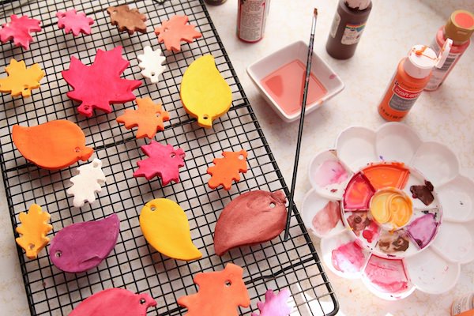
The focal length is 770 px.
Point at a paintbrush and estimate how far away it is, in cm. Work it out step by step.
Position in the image: (301, 122)
Edge pixels: (285, 240), (315, 8)
Span in pixels = √((315 - 285)² + (240 - 8)²) = 234 px
Actual span ≈ 18.7 cm
Distance from the camera = focal length × actual span / span in pixels = 770 × 18.7 / 234 = 61.5 cm
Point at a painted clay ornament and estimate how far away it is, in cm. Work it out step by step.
Position in the image: (52, 144)
Edge pixels: (13, 140), (93, 149)
Span in pixels = √((93 - 13)² + (149 - 140)²) = 81 px
Actual span ≈ 6.6 cm
Distance from the camera = focal length × actual span / span in pixels = 770 × 6.6 / 81 = 62.7 cm
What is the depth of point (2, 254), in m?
0.627
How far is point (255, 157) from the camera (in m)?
0.655
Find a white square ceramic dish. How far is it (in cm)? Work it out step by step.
Position in the image: (287, 58)
Edge pixels: (248, 66), (343, 85)
Span in pixels = √((343 - 248)² + (85 - 66)²) = 97 px
Actual span ≈ 8.7 cm
Distance from the camera = focal length × actual span / span in pixels = 770 × 8.7 / 97 = 69.1 cm
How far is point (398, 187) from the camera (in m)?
0.657
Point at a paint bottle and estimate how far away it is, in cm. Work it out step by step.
Position in the image: (411, 80)
Edge pixels: (383, 118), (448, 39)
Span in pixels = √((448 - 383)² + (118 - 39)²) = 102 px
Actual span ≈ 8.5 cm
Distance from the camera = focal length × actual span / span in pixels = 770 × 8.5 / 102 = 64.2 cm
